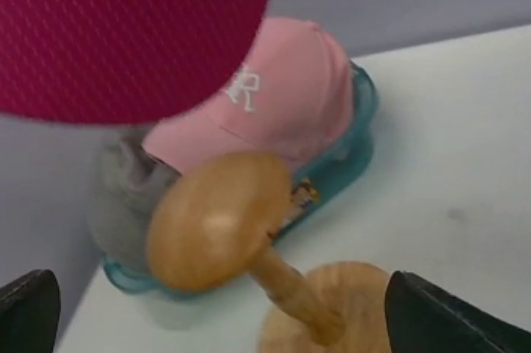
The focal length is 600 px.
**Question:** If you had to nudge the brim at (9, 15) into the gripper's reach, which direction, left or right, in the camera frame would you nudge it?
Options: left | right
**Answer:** right

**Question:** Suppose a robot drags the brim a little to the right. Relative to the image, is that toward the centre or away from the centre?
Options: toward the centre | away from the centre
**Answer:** toward the centre

